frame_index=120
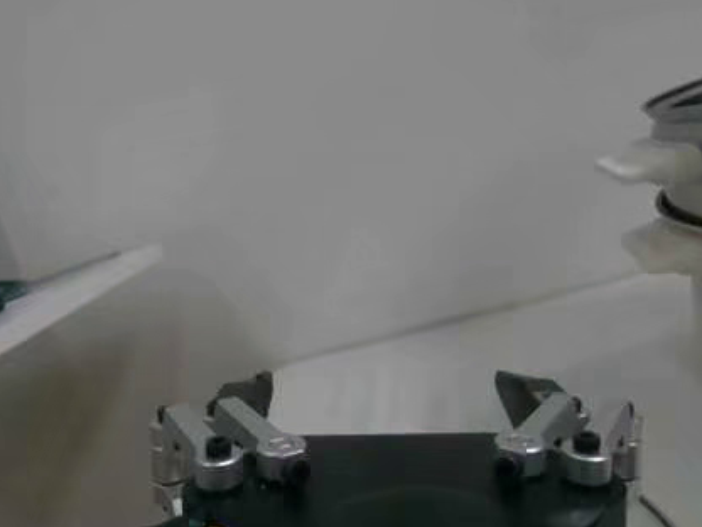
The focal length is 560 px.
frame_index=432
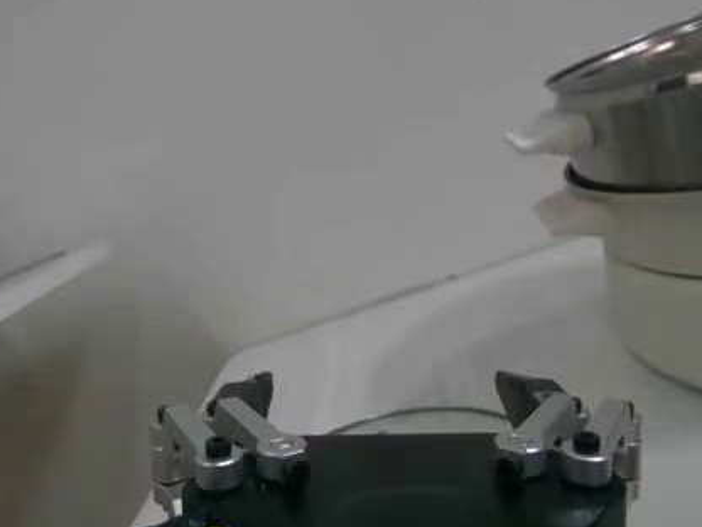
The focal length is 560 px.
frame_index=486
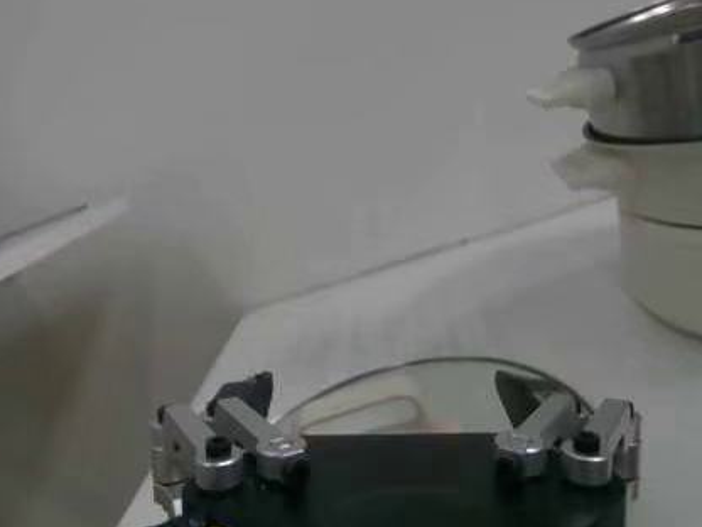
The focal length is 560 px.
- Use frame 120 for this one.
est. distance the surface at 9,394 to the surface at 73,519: 22.5 cm
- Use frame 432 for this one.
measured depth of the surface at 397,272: 74.5 cm
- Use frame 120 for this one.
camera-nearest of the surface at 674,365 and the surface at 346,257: The surface at 674,365
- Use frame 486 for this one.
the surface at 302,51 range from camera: 68.7 cm
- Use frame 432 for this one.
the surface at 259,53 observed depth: 67.3 cm
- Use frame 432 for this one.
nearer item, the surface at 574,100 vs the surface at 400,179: The surface at 574,100
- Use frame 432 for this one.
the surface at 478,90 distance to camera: 67.3 cm
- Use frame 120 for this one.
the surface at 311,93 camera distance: 67.5 cm
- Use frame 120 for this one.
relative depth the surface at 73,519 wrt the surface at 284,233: 15.7 cm
